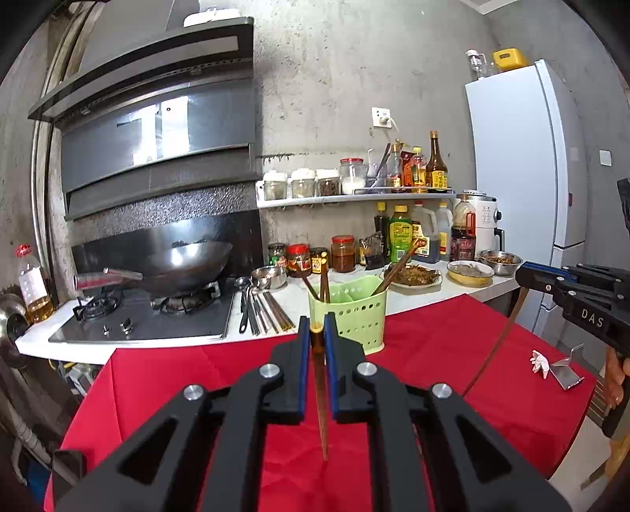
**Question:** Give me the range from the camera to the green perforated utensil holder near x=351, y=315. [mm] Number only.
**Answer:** 413

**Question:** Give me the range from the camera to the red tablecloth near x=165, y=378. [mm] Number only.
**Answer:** 377

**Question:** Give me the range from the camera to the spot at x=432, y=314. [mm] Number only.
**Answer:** 559

